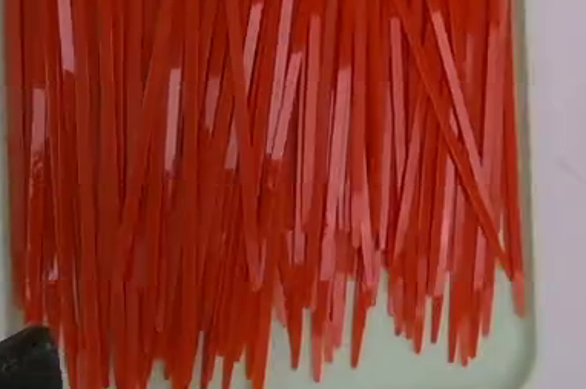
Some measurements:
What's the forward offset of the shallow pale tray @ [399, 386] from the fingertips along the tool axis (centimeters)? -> Approx. 15.9 centimeters.
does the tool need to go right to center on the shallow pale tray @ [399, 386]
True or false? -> true
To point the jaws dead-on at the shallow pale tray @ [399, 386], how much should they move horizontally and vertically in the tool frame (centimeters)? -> Right by 2.7 centimeters / down by 18.7 centimeters.
